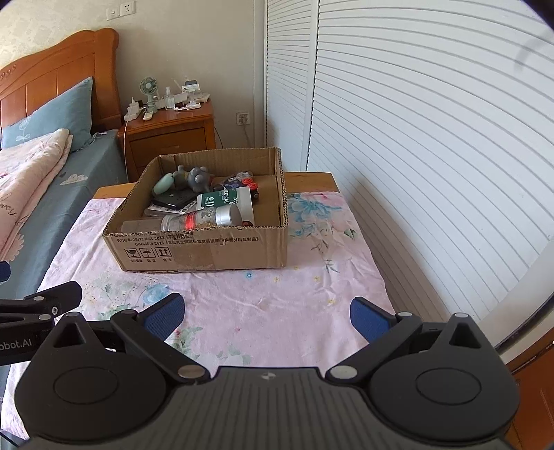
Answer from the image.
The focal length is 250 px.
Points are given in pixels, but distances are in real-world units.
- Now find how far the point at column 340, row 339 is from the point at column 336, row 236.
- 17.2 centimeters
- depth from camera for the point at column 265, row 358
- 26.5 centimeters
- Of the point at column 326, row 264 and the point at column 84, row 66, which is a longer way from the camera?
- the point at column 84, row 66
- Next: depth of the point at column 293, row 164 minus depth of the point at column 334, row 190.
- 61.8 centimeters
- From the camera's viewpoint, is the point at column 340, row 339 closer in than the point at column 336, row 236?
- yes
- distance from the point at column 84, row 66 to the point at column 326, row 264?
- 149.0 centimeters
- Estimate the true distance between the point at column 293, row 164 and the point at column 334, row 190.
- 65.9 centimeters
